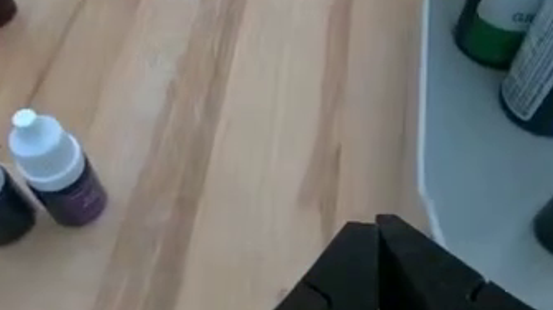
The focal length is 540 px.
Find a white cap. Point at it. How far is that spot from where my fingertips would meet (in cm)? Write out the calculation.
Where the fingertips would meet: at (375, 234), depth ≈ 10.9 cm
White cap: at (47, 150), depth ≈ 14.6 cm
Forward = object depth − fingertip depth = 14.6 − 10.9 = 3.7 cm
Right of the fingertips ≈ -8.6 cm
Down from the fingertips ≈ -1.6 cm
Distance = √(forward² + right² + down²) = √(3.7² + (-8.6)² + (-1.6)²) = 9.5 cm
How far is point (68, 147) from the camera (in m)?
0.15
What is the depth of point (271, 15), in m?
0.24
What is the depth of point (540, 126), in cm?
20.0
